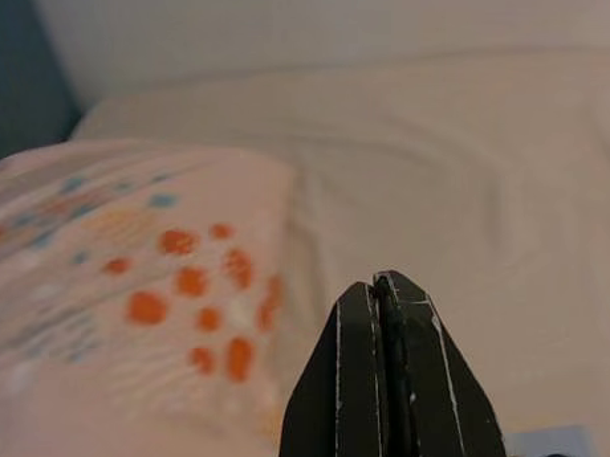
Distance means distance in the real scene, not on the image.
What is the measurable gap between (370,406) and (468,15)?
93.4 centimetres

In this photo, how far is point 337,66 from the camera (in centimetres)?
91.4

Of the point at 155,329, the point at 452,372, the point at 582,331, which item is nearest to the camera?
the point at 452,372

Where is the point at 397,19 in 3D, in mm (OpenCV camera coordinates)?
(151, -341, 884)

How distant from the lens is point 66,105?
903mm

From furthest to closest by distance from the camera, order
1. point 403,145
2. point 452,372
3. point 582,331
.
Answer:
point 403,145 → point 582,331 → point 452,372

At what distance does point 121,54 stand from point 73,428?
0.699m

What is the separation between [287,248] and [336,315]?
0.533 m

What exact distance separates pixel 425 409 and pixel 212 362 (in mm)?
355

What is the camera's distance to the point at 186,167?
1.909 feet

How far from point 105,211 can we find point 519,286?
0.404 meters

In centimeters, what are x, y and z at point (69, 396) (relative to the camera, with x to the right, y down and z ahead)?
(-15.2, 11.0, 36.1)

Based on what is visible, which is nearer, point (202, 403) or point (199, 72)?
point (202, 403)

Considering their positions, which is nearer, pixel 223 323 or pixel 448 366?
pixel 448 366

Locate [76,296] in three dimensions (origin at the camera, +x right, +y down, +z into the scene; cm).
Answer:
(-17.2, 5.1, 42.2)

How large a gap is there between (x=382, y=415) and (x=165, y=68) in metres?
0.923

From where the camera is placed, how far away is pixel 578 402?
0.437 meters

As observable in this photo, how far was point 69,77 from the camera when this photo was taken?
3.000 feet

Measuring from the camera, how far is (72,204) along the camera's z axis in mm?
528

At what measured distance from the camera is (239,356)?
0.426 meters

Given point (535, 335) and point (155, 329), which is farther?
point (535, 335)

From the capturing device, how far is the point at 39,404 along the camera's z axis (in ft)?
1.165

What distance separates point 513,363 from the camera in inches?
18.65
